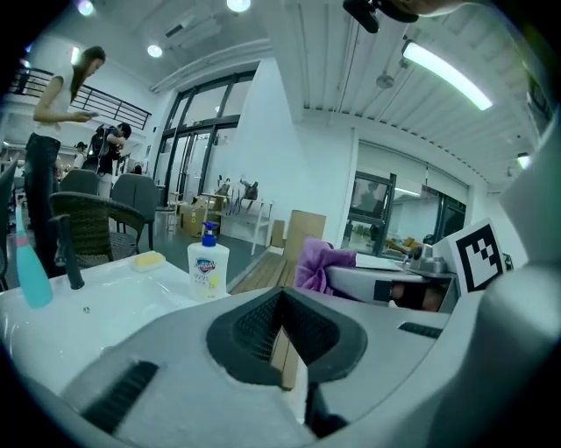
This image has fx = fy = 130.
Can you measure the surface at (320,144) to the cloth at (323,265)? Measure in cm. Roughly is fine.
252 cm
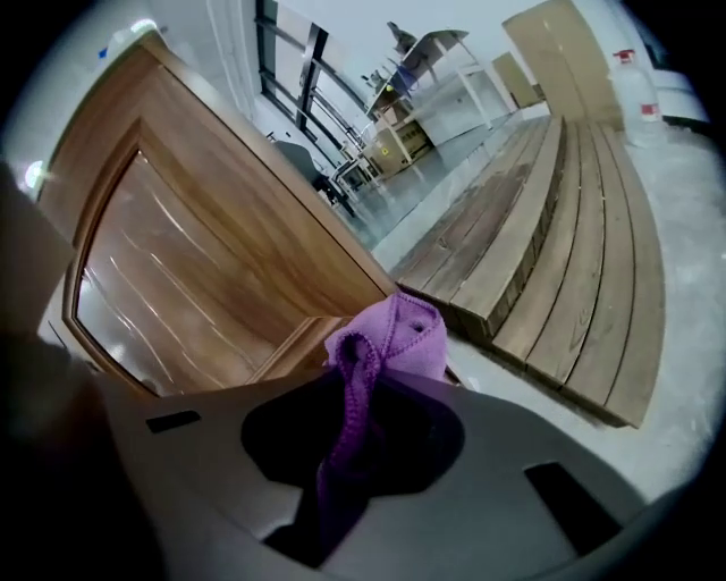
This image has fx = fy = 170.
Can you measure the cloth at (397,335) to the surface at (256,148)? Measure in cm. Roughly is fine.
14 cm
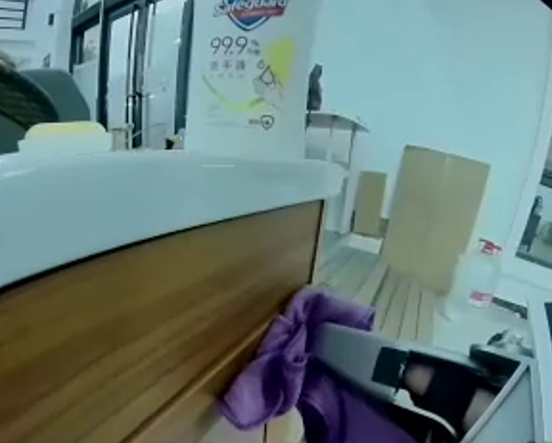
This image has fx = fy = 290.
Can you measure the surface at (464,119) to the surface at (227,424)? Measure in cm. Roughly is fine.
231 cm
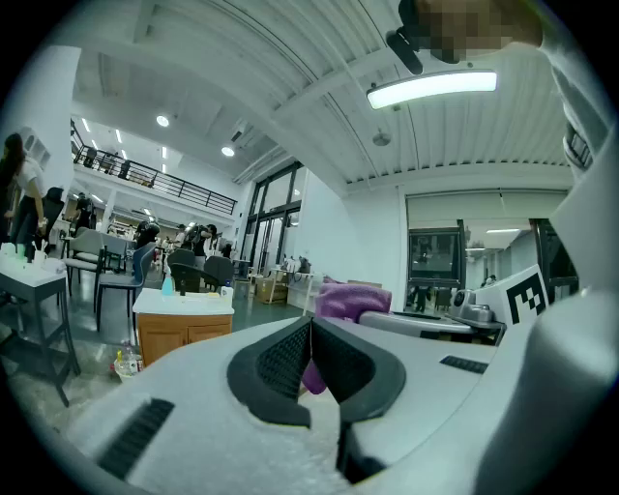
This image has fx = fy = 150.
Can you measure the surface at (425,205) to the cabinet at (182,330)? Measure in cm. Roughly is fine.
336 cm
